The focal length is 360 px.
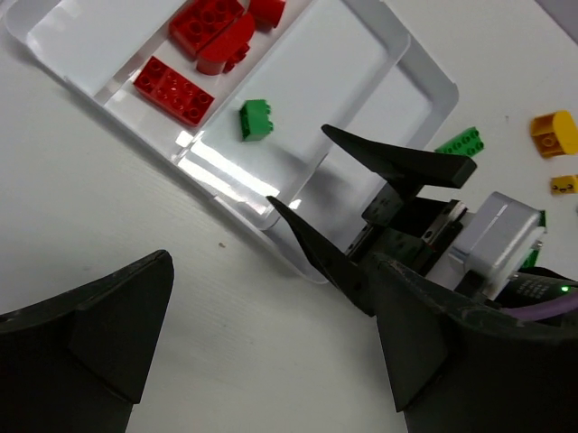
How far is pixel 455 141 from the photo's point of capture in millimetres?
427

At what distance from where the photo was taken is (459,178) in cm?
22.6

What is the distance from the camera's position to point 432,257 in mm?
223

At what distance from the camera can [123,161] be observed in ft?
1.047

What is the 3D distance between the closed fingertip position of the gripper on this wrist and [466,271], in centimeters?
10.6

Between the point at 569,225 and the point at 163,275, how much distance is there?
1.942 ft

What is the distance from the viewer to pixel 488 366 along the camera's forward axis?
0.205 ft

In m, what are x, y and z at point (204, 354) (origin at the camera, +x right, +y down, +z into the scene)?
(-0.076, 0.132, 0.345)

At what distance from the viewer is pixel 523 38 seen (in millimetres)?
471

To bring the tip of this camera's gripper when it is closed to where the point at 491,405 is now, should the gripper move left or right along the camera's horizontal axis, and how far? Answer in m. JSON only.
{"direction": "right", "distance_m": 0.044}

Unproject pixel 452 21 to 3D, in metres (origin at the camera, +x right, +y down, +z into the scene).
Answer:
(0.211, -0.246, 0.434)

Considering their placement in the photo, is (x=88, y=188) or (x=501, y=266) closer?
(x=501, y=266)

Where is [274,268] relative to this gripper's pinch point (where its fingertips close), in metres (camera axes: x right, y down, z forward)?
(-0.003, 0.033, 0.217)

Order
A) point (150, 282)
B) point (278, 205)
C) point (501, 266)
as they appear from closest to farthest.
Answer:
1. point (150, 282)
2. point (501, 266)
3. point (278, 205)

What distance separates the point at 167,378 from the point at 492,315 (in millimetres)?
325

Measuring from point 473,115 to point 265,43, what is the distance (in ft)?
0.921

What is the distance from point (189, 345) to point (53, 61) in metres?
0.280

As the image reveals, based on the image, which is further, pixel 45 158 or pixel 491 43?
pixel 491 43

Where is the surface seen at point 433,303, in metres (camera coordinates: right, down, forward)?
(0.038, 0.021, 0.089)

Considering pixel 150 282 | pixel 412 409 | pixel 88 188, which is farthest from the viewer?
pixel 88 188

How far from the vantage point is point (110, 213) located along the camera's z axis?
31.7 cm

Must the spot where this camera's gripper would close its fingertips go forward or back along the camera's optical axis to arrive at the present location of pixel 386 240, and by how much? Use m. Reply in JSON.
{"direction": "forward", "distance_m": 0.111}

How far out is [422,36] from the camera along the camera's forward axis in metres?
0.420

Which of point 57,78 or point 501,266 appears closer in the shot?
point 501,266

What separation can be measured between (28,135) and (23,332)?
11.74 inches

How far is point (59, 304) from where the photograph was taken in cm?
8.8

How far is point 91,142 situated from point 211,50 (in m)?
0.134
